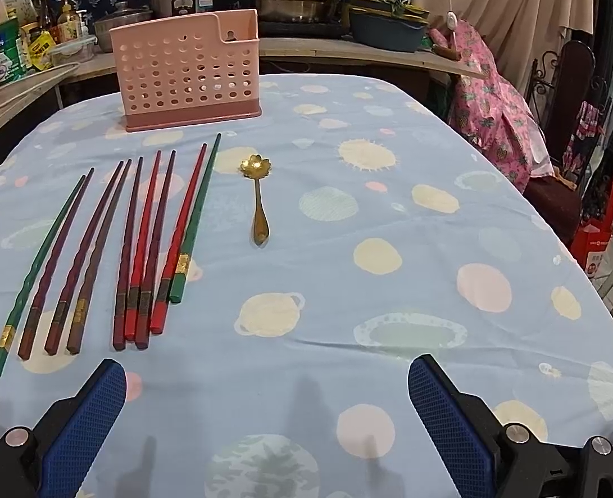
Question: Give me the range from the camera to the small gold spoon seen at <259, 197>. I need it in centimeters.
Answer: 30 cm, roughly.

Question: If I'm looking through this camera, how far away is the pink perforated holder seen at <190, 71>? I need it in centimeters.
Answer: 38 cm or so.

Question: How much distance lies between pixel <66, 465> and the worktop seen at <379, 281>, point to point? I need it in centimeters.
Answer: Best guess: 21 cm.

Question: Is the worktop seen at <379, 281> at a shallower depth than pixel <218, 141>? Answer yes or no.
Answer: Yes.

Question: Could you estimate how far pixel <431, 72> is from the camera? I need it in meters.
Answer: Pixel <431, 72> sits about 0.91 m away.

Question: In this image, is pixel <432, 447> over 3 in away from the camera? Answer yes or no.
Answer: Yes.

